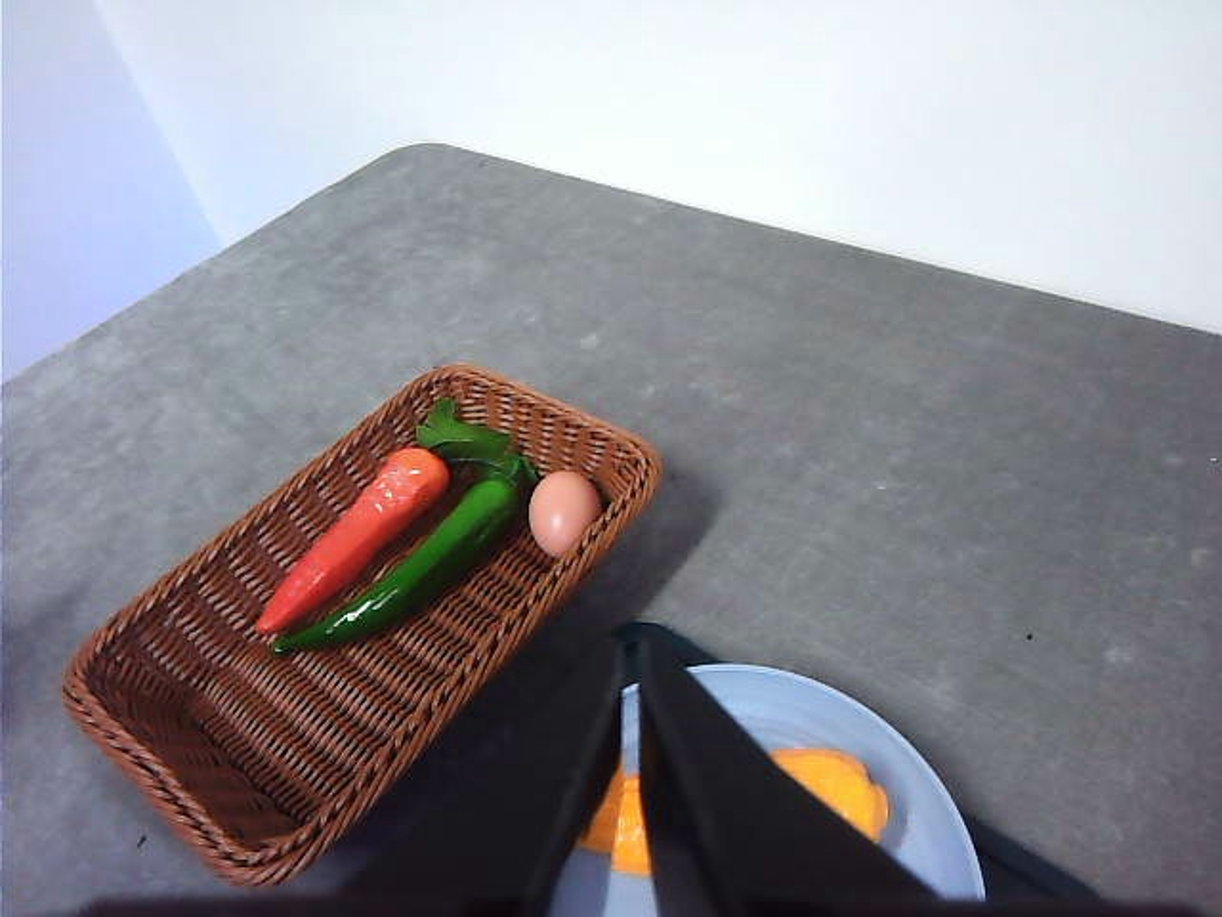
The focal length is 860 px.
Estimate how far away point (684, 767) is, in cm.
8.3
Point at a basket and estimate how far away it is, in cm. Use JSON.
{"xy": [193, 734], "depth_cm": 45.1}
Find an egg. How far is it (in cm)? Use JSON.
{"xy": [564, 512], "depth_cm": 48.2}
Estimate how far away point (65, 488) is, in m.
0.633
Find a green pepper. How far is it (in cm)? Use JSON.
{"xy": [422, 562], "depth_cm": 48.0}
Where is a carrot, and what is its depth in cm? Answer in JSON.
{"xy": [354, 541], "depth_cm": 50.1}
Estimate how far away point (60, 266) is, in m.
1.148
